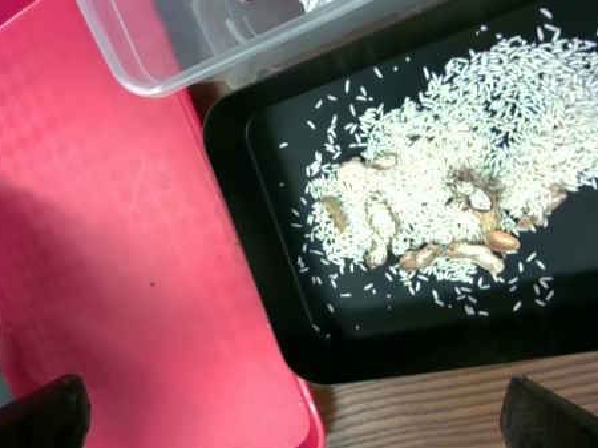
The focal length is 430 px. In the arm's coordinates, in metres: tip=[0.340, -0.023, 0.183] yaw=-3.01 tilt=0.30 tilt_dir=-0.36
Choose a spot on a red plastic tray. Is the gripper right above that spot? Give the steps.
Red plastic tray: pixel (49, 168)
Spot straight below the gripper: (375, 213)
Error right in the image ≈ -0.254 m
Error up in the image ≈ 0.018 m
Image right, in the arm's axes = (cos(yaw), sin(yaw)) = (cos(-3.01), sin(-3.01)) = (-0.991, -0.131)
Image up, in the arm's axes = (-sin(yaw), cos(yaw)) = (0.131, -0.991)
Move = error right × image right + error up × image up = -0.254 × (-0.991, -0.131) + 0.018 × (0.131, -0.991) = (0.254, 0.015) m
New position = tip + move = (0.340, -0.023) + (0.254, 0.015) = (0.594, -0.008) m
Length of the move = √(0.254² + 0.015²) = 0.254 m
Lined up (within 0.02 m)? 0.254 ≥ 0.02, so no
